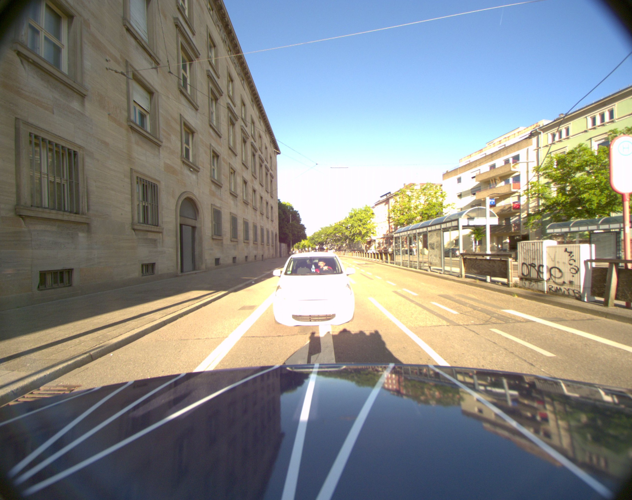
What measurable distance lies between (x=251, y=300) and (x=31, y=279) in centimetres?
556

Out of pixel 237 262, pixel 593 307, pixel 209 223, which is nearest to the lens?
pixel 593 307

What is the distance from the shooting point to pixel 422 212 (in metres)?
41.0

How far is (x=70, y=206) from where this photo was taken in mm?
6740

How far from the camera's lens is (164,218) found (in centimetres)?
1078

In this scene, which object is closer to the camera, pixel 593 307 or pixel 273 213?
pixel 593 307

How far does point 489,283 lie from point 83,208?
13.9 m

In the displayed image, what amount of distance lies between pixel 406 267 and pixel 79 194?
17.1 metres

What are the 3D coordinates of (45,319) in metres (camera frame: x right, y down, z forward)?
(-6.27, 1.56, 5.13)

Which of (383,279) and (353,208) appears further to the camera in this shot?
(353,208)

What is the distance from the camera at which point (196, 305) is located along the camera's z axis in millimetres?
6723

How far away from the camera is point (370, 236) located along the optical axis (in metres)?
67.5

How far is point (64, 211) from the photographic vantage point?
6.79m

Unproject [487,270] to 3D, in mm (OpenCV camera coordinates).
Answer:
(6171, 659, 8026)

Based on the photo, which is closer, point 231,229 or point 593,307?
point 593,307

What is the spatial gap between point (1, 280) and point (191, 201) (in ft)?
28.9

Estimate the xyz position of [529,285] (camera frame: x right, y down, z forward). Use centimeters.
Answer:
(617, 94, 644)

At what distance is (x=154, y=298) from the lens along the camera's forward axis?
7.51 m

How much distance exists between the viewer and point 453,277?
10705 millimetres

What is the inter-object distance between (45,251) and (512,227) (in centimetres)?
4137

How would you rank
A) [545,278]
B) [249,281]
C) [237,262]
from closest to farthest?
[545,278]
[249,281]
[237,262]

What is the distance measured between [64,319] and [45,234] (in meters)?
2.68

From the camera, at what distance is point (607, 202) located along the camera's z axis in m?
19.4
